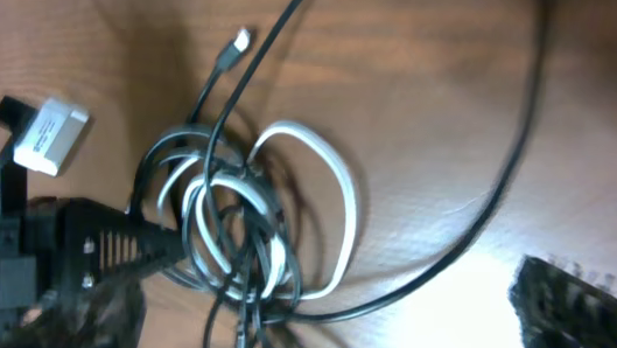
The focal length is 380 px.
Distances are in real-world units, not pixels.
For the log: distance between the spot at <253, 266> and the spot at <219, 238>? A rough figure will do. 3 centimeters
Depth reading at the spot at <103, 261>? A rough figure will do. 24 centimeters
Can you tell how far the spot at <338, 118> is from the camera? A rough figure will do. 21 centimeters
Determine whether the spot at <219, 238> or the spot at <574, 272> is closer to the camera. the spot at <574, 272>
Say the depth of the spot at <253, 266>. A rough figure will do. 24 centimeters
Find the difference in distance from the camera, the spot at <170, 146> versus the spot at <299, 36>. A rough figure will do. 5 centimeters
